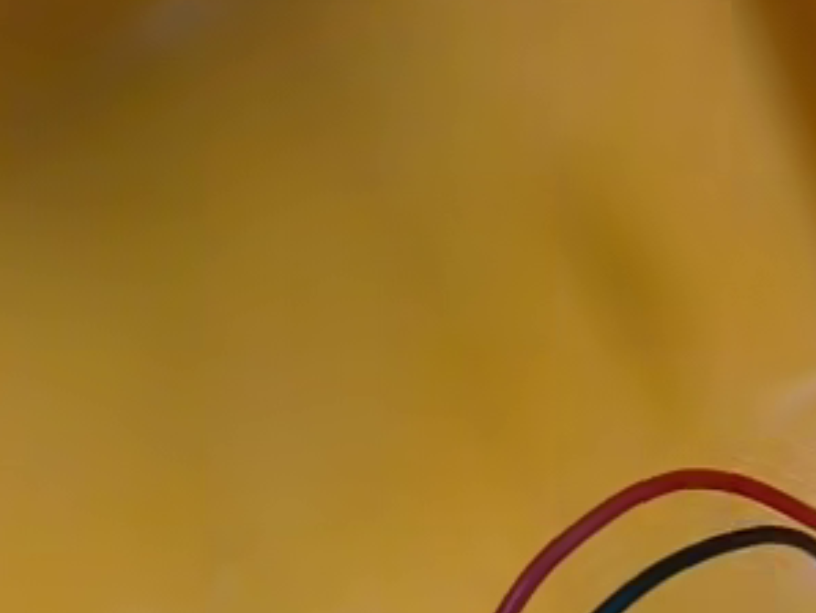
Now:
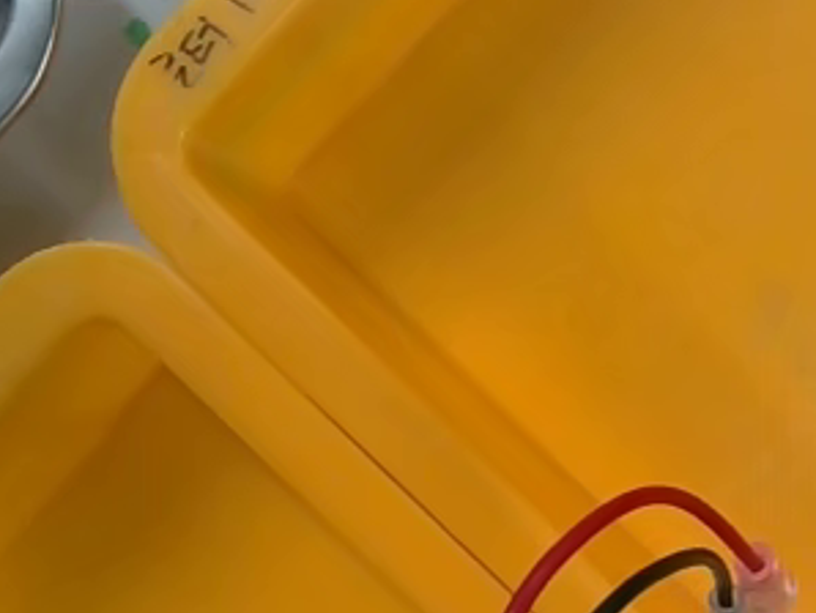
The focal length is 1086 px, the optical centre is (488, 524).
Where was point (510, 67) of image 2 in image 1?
out of view
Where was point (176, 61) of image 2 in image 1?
out of view
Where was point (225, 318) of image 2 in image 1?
out of view
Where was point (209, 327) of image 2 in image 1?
out of view
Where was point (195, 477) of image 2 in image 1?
out of view
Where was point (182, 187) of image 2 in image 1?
out of view
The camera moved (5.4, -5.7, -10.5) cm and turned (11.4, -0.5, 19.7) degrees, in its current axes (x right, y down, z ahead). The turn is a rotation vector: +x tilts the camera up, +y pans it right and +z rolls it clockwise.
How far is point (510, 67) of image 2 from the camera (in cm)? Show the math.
In image 1: out of view, so can't triangulate
Estimated depth ≈ 26.0 cm
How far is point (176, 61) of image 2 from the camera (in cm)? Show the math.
In image 1: out of view, so can't triangulate
Estimated depth ≈ 20.1 cm
